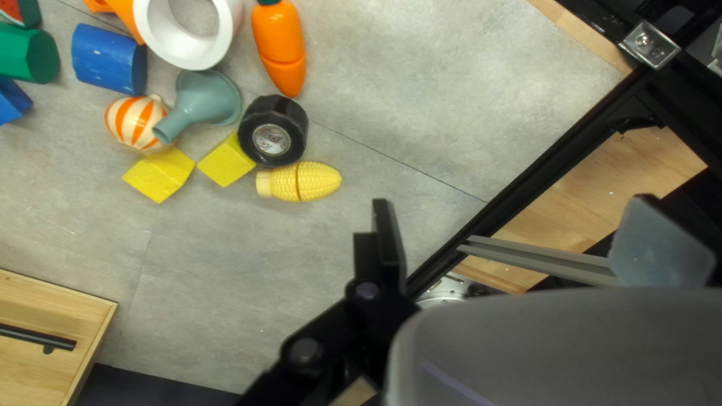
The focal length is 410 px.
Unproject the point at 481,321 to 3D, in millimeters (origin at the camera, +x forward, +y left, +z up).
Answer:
(77, -23, -22)

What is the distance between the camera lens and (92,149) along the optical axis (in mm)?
382

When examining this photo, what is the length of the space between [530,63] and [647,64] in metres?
0.08

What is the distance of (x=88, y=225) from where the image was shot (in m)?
0.46

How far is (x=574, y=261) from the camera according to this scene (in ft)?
1.00

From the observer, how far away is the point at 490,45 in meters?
0.31

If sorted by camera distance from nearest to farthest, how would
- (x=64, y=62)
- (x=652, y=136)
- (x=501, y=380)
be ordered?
(x=501, y=380), (x=64, y=62), (x=652, y=136)

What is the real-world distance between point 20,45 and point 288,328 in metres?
0.45

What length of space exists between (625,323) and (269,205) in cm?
38.2

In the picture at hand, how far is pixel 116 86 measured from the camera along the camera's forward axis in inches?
11.95

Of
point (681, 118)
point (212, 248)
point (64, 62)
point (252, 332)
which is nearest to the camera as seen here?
point (681, 118)

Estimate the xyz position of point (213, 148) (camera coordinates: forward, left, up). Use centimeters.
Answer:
(34.7, 12.4, 4.9)

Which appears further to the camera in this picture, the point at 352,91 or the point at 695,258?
the point at 352,91

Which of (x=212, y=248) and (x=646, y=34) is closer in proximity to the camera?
(x=646, y=34)

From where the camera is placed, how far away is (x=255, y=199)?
1.383 ft

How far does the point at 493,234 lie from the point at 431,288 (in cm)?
13.3

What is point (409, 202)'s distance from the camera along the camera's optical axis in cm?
42.0

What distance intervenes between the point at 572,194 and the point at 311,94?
27.2cm

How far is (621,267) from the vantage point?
0.487 ft

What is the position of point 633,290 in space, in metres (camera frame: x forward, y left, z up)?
(0.083, -0.056, -0.017)

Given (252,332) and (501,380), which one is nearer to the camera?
(501,380)

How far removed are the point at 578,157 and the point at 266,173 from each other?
10.83 inches

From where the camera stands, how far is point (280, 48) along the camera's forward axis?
0.28m
